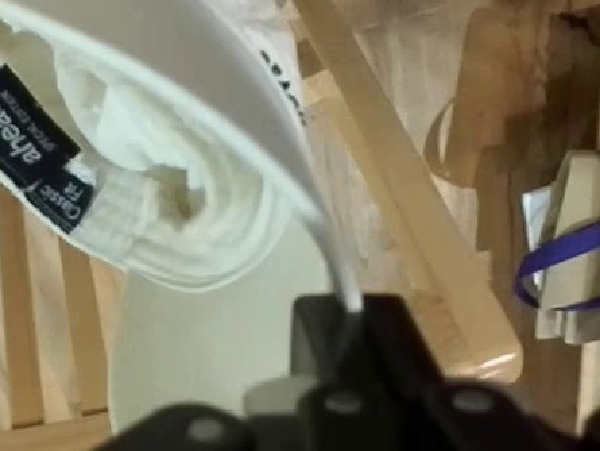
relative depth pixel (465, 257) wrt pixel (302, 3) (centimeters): -21.8
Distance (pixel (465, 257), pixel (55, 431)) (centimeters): 28.8
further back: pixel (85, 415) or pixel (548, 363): pixel (548, 363)
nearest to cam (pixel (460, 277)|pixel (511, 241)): pixel (460, 277)
